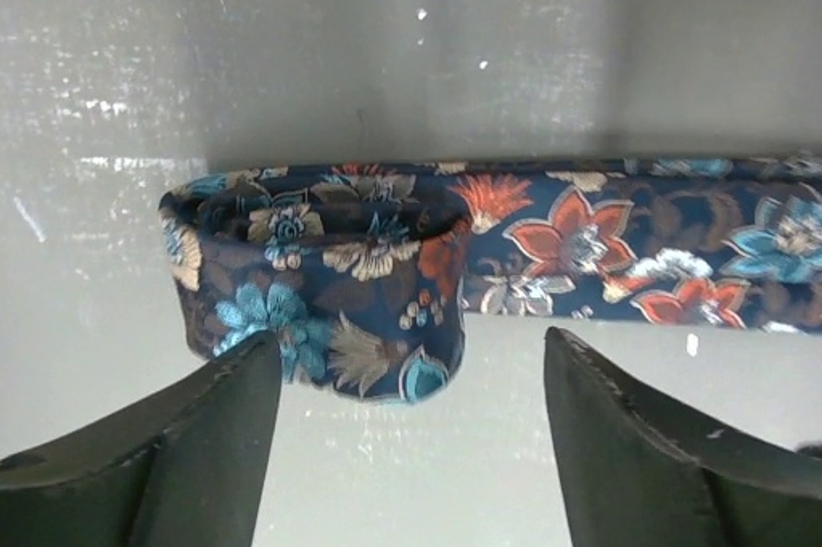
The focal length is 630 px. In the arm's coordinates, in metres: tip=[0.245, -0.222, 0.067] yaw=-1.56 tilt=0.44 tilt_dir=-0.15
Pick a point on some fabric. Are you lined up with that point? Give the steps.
Fabric: at (356, 261)
Going straight down, the gripper lands at: (409, 344)
Offset right in the image: about -0.012 m
Offset up in the image: about 0.022 m
Image right, in the arm's axes = (cos(yaw), sin(yaw)) = (cos(-1.56), sin(-1.56)) = (0.011, -1.000)
Image up, in the arm's axes = (-sin(yaw), cos(yaw)) = (1.000, 0.011)
Move = offset right * image right + offset up * image up = -0.012 * (0.011, -1.000) + 0.022 * (1.000, 0.011) = (0.022, 0.012) m
Goal = tip + move = (0.245, -0.222) + (0.022, 0.012) = (0.267, -0.210) m
Length of the move = sqrt(0.022^2 + 0.012^2) = 0.025 m
Lined up (within 0.02 m)? 0.025 >= 0.02, so no
